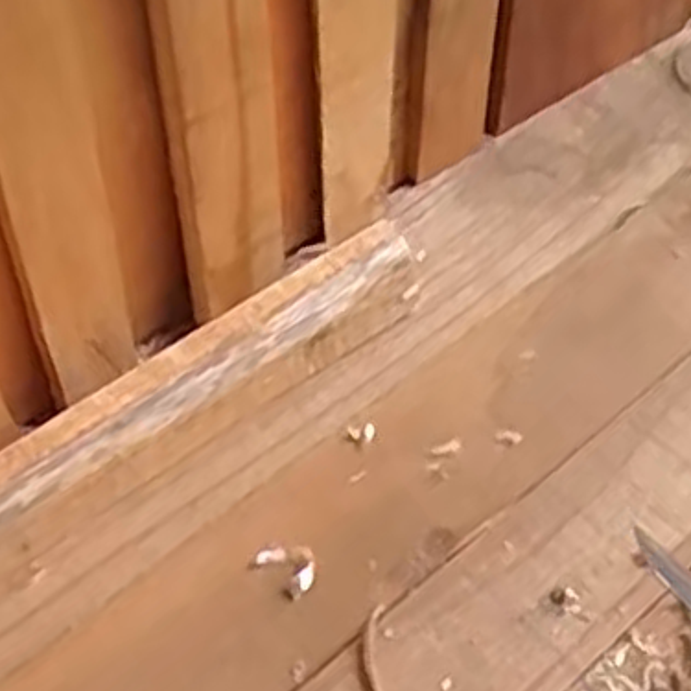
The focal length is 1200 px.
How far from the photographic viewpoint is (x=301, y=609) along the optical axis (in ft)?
1.953

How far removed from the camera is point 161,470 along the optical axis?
63.1cm

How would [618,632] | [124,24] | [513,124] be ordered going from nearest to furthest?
1. [124,24]
2. [618,632]
3. [513,124]

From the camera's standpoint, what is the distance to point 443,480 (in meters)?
0.640

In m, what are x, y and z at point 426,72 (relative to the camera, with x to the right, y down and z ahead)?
(0.049, -0.166, 0.721)

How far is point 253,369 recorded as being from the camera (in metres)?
0.638

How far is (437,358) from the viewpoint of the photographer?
0.690 metres

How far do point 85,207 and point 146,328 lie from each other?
10.8 cm

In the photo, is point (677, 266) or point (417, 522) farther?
point (677, 266)

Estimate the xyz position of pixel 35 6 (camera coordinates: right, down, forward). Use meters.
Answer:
(-0.124, -0.136, 0.479)

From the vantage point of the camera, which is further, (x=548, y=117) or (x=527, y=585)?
(x=548, y=117)

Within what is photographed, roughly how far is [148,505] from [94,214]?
153mm

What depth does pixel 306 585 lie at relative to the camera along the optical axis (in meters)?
0.596

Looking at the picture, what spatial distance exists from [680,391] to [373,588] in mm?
213

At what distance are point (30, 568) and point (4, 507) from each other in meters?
0.038

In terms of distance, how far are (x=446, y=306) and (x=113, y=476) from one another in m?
0.223

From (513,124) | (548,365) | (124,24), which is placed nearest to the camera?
(124,24)

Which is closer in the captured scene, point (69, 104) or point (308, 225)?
point (69, 104)

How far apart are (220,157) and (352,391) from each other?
152 mm

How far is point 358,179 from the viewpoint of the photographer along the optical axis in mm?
721

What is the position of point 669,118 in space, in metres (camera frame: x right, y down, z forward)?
(0.225, -0.157, 0.820)

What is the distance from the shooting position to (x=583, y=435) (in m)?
0.655

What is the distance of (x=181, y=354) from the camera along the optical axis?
0.625m
